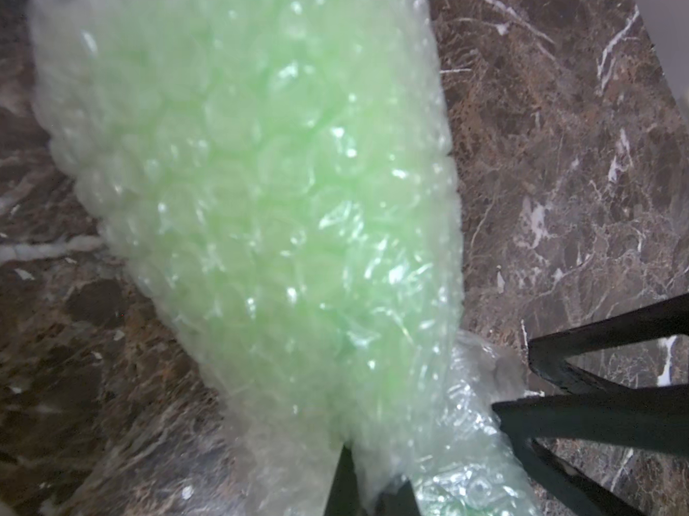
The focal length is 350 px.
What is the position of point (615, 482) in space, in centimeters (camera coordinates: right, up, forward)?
(17.7, -13.7, 21.3)

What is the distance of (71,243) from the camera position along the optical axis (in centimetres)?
12.4

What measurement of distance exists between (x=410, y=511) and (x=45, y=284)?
0.421ft

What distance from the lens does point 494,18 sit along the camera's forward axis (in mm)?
207

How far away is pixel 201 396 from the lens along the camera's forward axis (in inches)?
5.24

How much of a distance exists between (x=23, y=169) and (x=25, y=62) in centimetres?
3.4

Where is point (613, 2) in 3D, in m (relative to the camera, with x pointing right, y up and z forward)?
(0.207, 0.184, 0.255)

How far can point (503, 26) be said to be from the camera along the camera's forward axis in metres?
0.21

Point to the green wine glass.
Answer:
(262,177)

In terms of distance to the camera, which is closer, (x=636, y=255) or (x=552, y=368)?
(x=552, y=368)

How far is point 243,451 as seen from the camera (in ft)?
0.44

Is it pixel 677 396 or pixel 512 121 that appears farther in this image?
pixel 512 121

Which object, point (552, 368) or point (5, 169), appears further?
point (552, 368)

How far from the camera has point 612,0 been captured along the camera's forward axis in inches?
10.07

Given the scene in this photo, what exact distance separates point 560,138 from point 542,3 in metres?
0.09

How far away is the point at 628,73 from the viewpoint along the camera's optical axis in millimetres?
255

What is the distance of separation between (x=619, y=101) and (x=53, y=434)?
0.36 meters

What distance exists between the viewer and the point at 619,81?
250 millimetres
